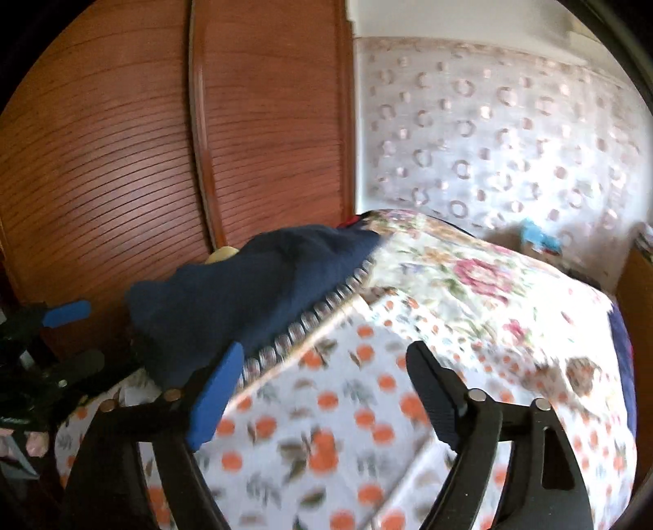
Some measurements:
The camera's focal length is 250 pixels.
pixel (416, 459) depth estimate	16.3cm.
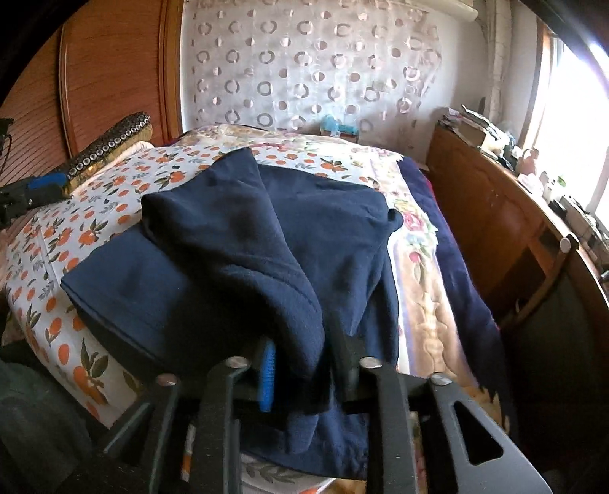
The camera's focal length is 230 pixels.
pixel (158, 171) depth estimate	38.4cm.
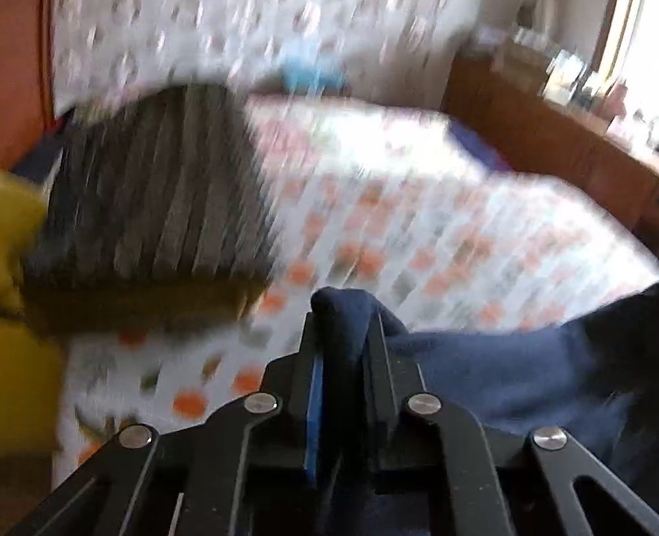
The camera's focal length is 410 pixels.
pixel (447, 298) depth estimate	32.9cm.
